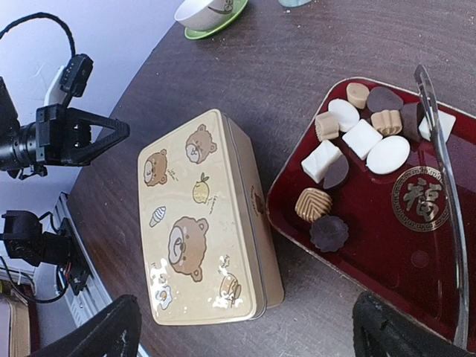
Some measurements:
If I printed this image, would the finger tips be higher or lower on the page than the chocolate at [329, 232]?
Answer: In the image, the finger tips appear lower than the chocolate at [329, 232].
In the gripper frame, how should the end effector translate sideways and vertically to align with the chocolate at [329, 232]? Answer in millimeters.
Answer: The alignment correction needed for the chocolate at [329, 232] in gripper coordinates is 66 mm to the right and 26 mm down.
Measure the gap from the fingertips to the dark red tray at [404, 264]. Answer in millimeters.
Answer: Distance is 142 mm.
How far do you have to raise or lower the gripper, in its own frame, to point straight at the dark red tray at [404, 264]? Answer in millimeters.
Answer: The gripper's vertical error to the dark red tray at [404, 264], expressed in its own frame, is 39 mm down.
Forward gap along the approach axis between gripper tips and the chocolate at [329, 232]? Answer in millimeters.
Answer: Close to 89 mm.
